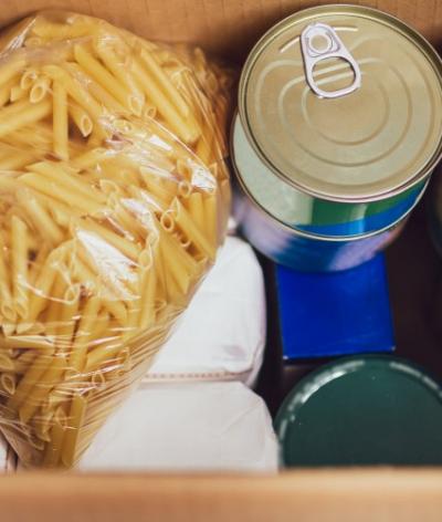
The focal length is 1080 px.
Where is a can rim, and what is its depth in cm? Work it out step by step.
Position in the image: (303, 231)
Edge pixels: (239, 183), (391, 229)
Apparent size = sqrt((391 - 239)^2 + (229 - 183)^2) = 159 px
Physical size ≈ 6.7 cm
Depth = focal length * physical size / apparent size = 1080 * 6.7 / 159 = 45.5 cm
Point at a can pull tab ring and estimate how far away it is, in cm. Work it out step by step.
Position in the image: (324, 50)
Edge pixels: (311, 24), (344, 95)
Apparent size = sqrt((344 - 311)^2 + (95 - 24)^2) = 78 px
Physical size ≈ 3.3 cm
Depth = focal length * physical size / apparent size = 1080 * 3.3 / 78 = 45.7 cm
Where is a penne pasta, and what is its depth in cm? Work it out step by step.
Position in the image: (19, 265)
Edge pixels: (16, 216), (21, 317)
Apparent size = sqrt((21 - 16)^2 + (317 - 216)^2) = 101 px
Physical size ≈ 3.8 cm
Depth = focal length * physical size / apparent size = 1080 * 3.8 / 101 = 40.6 cm
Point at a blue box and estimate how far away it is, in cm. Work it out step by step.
Position in the image: (335, 311)
Edge pixels: (280, 316), (389, 305)
Apparent size = sqrt((389 - 280)^2 + (316 - 305)^2) = 110 px
Physical size ≈ 5.1 cm
Depth = focal length * physical size / apparent size = 1080 * 5.1 / 110 = 50.1 cm
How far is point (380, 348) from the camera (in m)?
0.493
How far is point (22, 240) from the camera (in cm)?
40.5
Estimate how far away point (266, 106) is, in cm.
44.3
